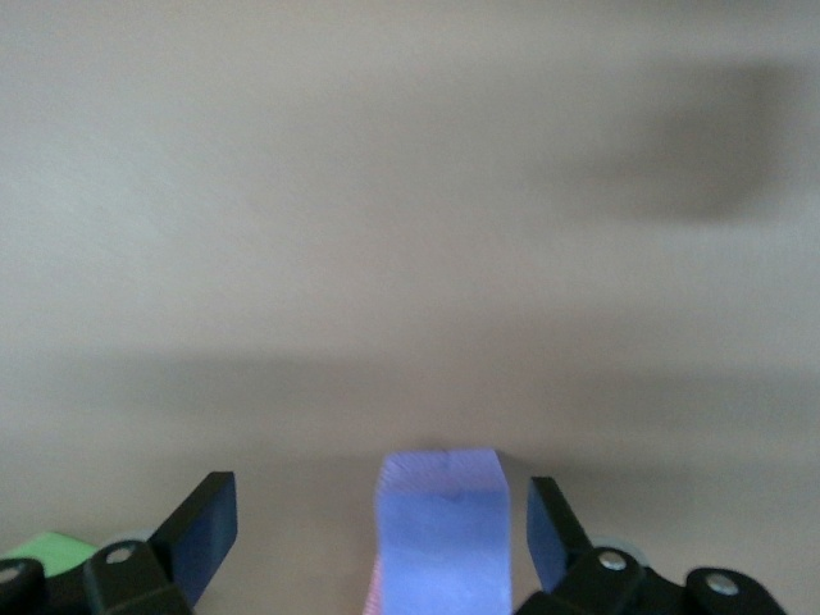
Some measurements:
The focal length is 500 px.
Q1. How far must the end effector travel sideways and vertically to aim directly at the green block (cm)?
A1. 19.0 centimeters to the left, 8.2 centimeters down.

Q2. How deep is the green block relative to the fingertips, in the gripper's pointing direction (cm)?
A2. 10.6 centimeters.

